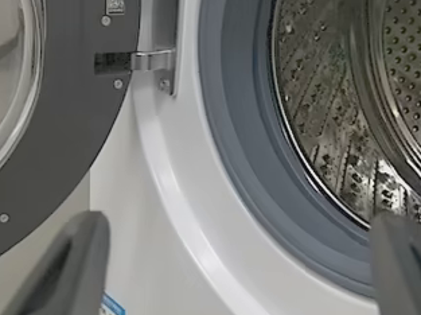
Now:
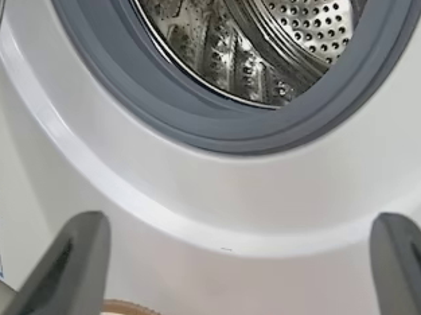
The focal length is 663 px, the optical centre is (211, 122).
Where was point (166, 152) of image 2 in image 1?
[312, 288]
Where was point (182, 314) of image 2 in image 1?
out of view
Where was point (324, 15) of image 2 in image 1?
out of view
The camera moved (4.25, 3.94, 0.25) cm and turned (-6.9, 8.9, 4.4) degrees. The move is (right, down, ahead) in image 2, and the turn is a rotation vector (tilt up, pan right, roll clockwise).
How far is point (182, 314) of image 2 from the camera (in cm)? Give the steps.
Same point in image 1: out of view, so can't triangulate
Estimated depth ≈ 57.5 cm
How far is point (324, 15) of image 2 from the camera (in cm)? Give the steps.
Same point in image 1: out of view, so can't triangulate
Estimated depth ≈ 79.7 cm
